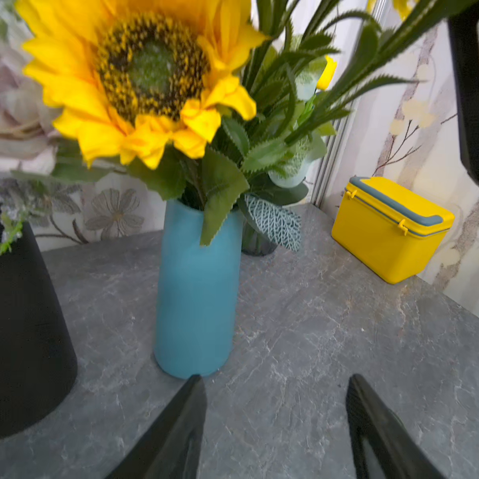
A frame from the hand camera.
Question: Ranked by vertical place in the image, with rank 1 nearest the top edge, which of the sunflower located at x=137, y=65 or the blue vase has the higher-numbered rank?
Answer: The blue vase

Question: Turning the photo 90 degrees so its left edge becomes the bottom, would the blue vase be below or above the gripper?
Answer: Below

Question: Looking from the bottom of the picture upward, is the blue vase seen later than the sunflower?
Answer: No

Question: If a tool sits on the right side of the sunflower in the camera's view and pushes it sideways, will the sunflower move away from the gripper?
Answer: Yes

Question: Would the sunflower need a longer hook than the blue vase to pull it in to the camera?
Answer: No

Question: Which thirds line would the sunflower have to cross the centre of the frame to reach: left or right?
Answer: Right

